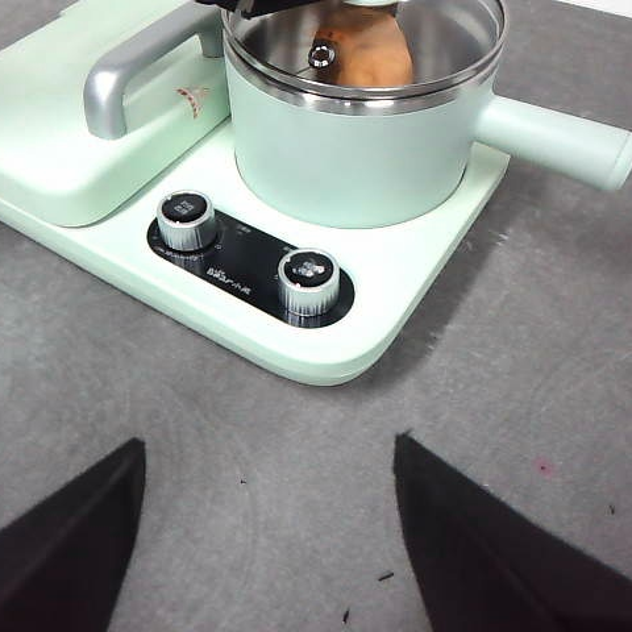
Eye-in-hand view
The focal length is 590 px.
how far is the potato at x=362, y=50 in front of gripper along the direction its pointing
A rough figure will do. About 0.26 metres
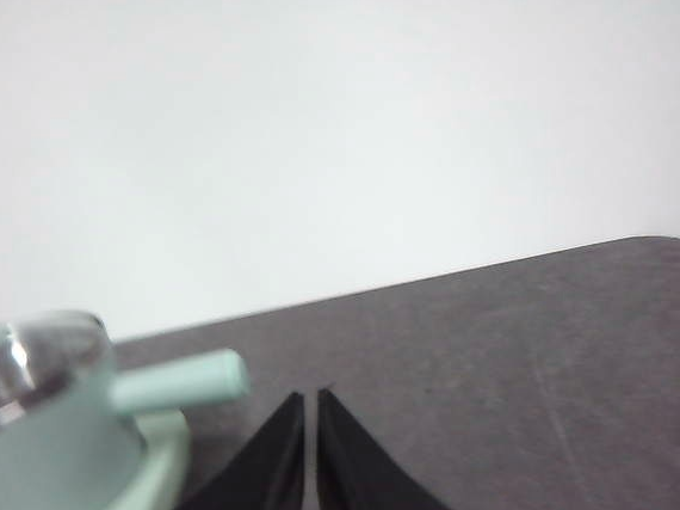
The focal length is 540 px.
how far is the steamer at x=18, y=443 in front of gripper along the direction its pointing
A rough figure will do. About 0.13 metres
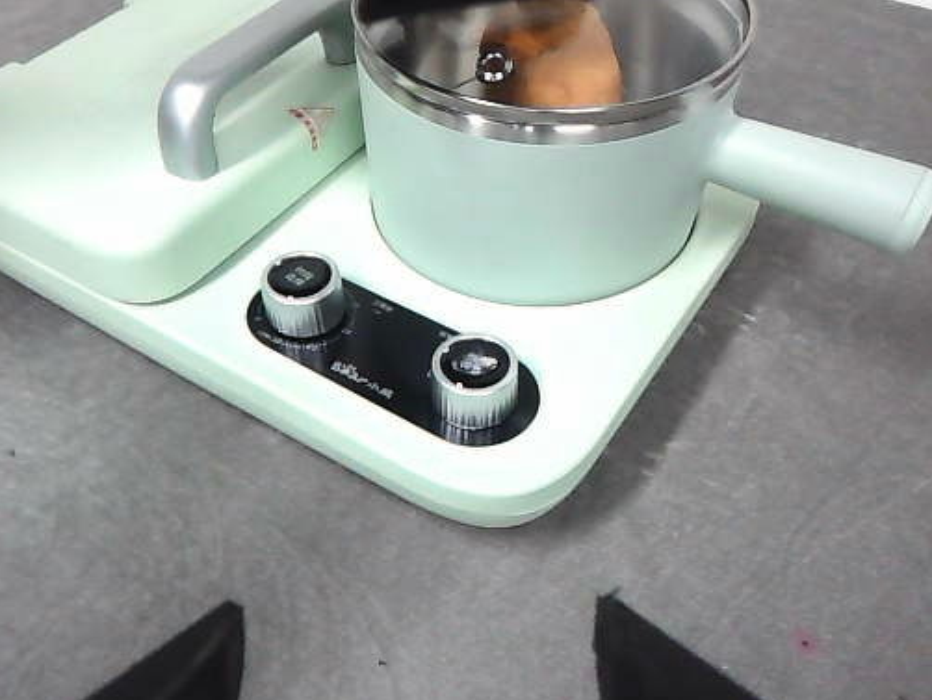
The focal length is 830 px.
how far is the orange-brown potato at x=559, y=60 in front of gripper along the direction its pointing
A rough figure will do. About 0.26 metres
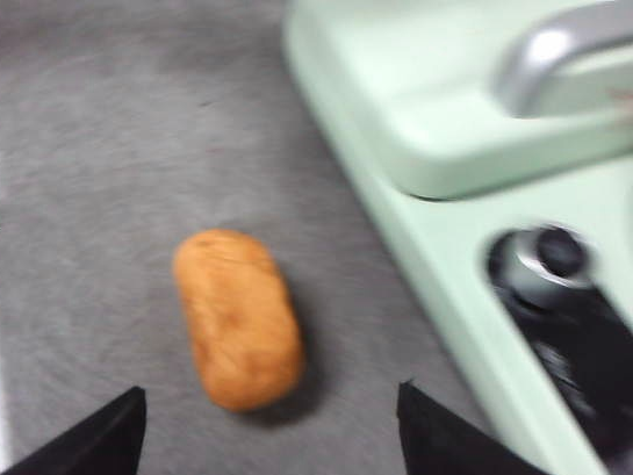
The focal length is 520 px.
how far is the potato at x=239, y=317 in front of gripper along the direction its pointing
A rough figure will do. About 0.10 metres
